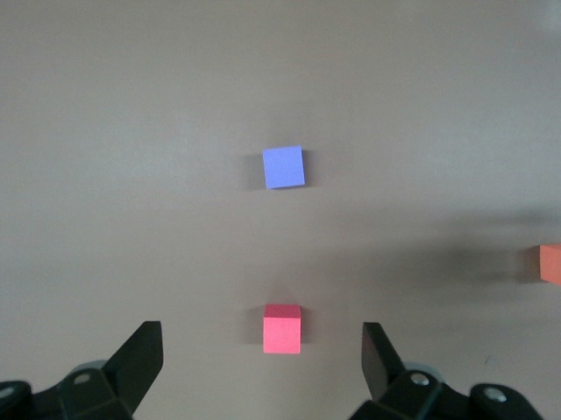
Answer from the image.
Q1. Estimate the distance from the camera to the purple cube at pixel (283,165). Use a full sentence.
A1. The camera is separated from the purple cube at pixel (283,165) by 52.2 centimeters.

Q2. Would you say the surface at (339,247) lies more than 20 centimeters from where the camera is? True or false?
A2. True.

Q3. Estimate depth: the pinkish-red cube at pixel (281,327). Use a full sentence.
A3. As far as I can tell, the pinkish-red cube at pixel (281,327) is 55.5 centimeters from the camera.

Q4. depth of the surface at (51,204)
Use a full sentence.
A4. The surface at (51,204) sits 59.1 centimeters from the camera.

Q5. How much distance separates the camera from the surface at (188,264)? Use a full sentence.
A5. The surface at (188,264) appears at a camera distance of 60.2 centimeters.

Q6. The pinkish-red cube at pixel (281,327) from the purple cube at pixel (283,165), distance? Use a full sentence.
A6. The vector from the pinkish-red cube at pixel (281,327) to the purple cube at pixel (283,165) has a length of 26.3 centimeters.

